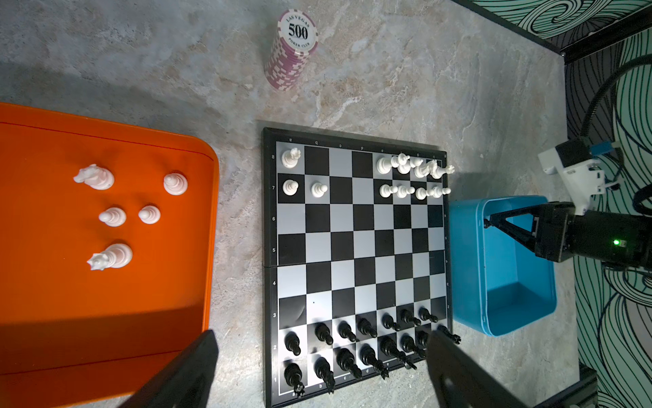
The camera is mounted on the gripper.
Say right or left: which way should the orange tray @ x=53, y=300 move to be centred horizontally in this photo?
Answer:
right
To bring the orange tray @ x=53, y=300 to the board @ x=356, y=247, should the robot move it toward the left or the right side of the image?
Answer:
right
